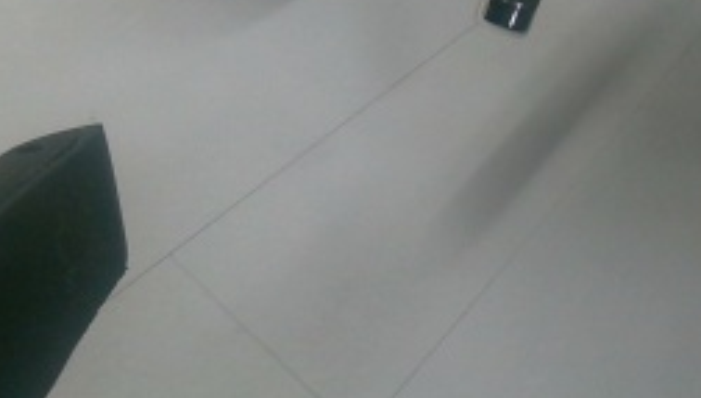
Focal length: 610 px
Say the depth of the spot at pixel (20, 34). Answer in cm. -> 27.7 centimeters
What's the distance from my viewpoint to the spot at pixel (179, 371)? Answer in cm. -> 19.9 centimeters
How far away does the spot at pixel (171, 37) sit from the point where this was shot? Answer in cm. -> 28.6 centimeters
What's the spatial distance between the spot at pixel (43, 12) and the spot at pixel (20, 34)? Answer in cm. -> 1.7 centimeters
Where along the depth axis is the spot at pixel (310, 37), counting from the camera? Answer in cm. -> 29.7 centimeters
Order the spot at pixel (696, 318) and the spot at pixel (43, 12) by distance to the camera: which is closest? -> the spot at pixel (696, 318)
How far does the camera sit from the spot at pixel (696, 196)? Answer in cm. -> 26.5 centimeters
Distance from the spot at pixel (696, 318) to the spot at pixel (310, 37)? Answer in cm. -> 21.1 centimeters
